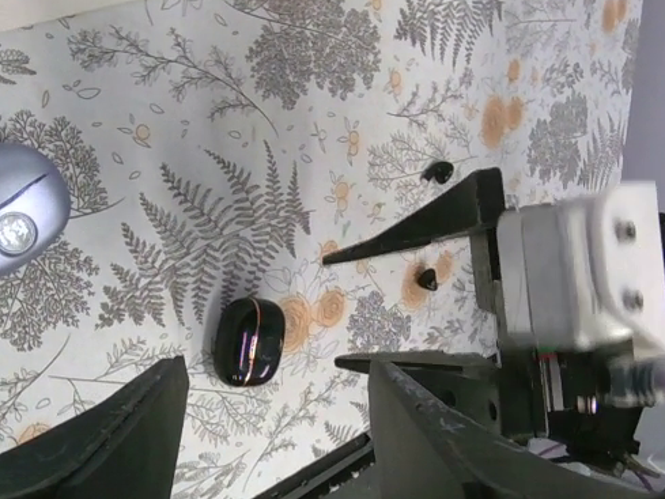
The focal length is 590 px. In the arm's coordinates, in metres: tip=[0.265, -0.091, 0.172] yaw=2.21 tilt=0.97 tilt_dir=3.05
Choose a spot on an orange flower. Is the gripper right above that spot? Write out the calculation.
Orange flower: pixel (294, 305)
Where the gripper would land: (27, 284)
Offset right in the image ~ 0.173 m
Offset up in the image ~ -0.037 m
Image right, in the arm's axes = (cos(yaw), sin(yaw)) = (cos(2.21), sin(2.21)) = (-0.597, 0.803)
Image up, in the arm's axes = (-sin(yaw), cos(yaw)) = (-0.803, -0.597)
Move = offset right * image right + offset up * image up = 0.173 * (-0.597, 0.803) + (-0.037) * (-0.803, -0.597) = (-0.074, 0.161) m
Target = tip + move = (0.265, -0.091) + (-0.074, 0.161) = (0.191, 0.070) m
Distance to move = sqrt((-0.074)**2 + 0.161**2) = 0.177 m
Lined up (within 0.02 m)? 0.177 >= 0.02, so no
